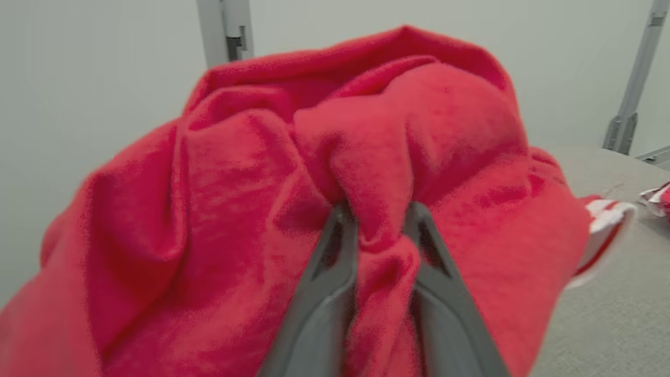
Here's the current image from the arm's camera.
is pixel (618, 64) further away than 0.4 meters from cam
Yes
is pixel (234, 36) further away than 1.4 meters from cam
No
is pixel (666, 306) further away than 0.2 meters from cam
Yes
is pixel (75, 7) further away than 0.21 meters from cam
Yes
is pixel (169, 103) further away than 1 meter from cam
No
is pixel (660, 37) further away than 0.4 meters from cam
Yes
Give the depth of pixel (643, 248) relative to the camera. Report lengths in meters. A rough figure will do. Just the number.
0.36
